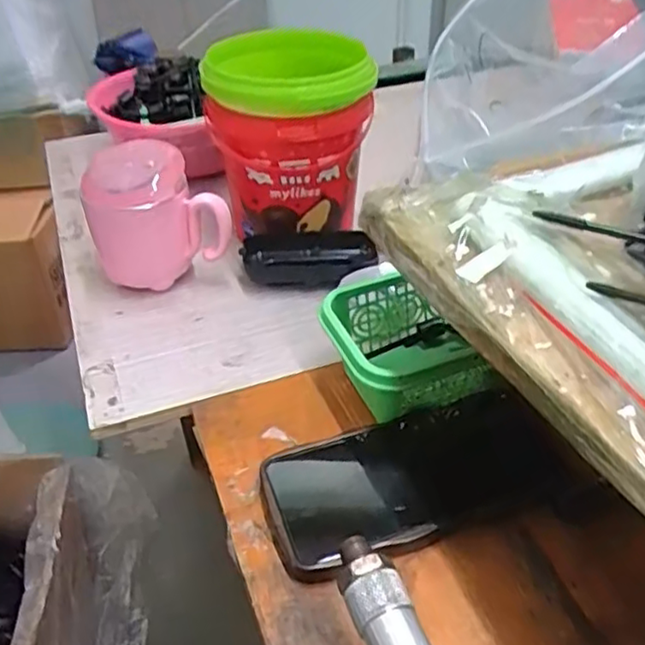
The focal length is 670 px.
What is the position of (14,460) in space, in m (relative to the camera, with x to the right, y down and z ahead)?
(-0.348, 0.156, 0.751)

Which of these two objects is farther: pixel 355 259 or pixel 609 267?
pixel 355 259

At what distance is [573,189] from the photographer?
344 mm

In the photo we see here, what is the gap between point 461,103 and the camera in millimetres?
485

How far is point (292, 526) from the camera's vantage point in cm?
34.9

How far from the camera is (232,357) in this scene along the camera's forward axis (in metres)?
0.469

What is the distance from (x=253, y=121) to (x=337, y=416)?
0.747 ft

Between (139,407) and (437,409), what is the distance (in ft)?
0.628

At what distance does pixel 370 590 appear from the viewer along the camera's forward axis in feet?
0.830

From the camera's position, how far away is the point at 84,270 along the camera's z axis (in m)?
0.556

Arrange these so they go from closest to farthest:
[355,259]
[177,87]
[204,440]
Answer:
[204,440]
[355,259]
[177,87]

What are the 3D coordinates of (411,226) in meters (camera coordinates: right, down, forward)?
(0.045, -0.049, 0.337)

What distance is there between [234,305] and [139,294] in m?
0.077

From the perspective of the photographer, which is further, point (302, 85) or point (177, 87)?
point (177, 87)

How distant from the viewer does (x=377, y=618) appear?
0.804 ft

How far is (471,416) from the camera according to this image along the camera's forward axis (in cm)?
41.1

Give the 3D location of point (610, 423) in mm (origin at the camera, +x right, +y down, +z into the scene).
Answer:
(100, 35, 231)

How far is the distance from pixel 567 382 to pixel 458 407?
166mm

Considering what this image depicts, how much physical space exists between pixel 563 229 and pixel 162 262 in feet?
1.213

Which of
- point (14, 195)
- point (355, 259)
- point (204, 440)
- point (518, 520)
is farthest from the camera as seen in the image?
point (14, 195)

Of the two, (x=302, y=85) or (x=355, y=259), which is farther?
(x=355, y=259)

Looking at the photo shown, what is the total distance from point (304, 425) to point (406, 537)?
0.106m

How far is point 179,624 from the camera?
1255 millimetres
